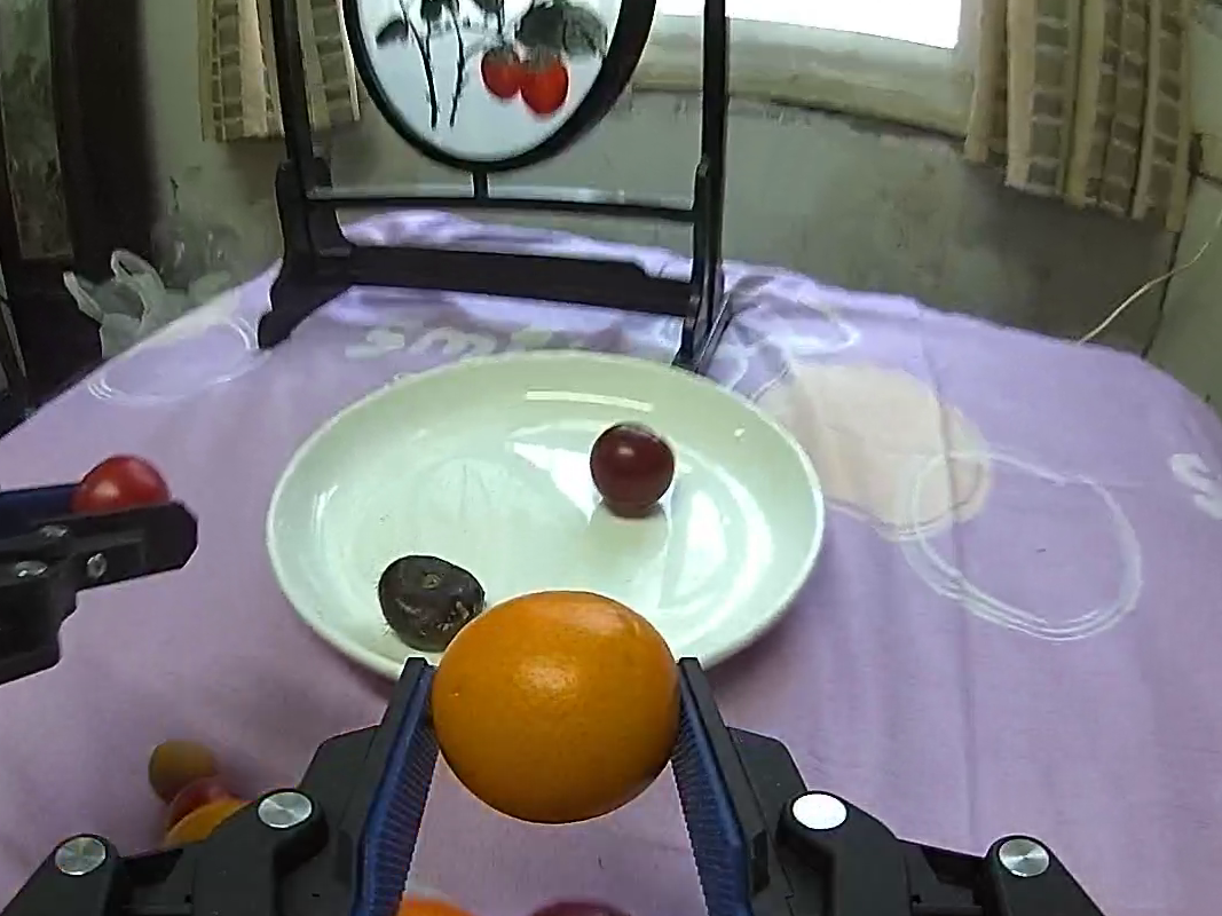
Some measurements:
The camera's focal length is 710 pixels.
Given the white plate located at x=465, y=460, is the mandarin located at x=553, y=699 down or up from it in the picture? -> Down.
With an aperture of 6 cm, is the gripper too narrow for the mandarin? -> No.
one word, left or right: which side of the mandarin is the purple cloth located at x=1063, y=631 on in the picture? -> Right.
Horizontally in the photo, is the path from the purple cloth located at x=1063, y=631 to the white plate located at x=465, y=460 to the right or to the left? -> Left.
If the robot picked up the purple cloth located at x=1063, y=631 and carried it over to the white plate located at x=465, y=460, would it move up or down in the image? -> Up.
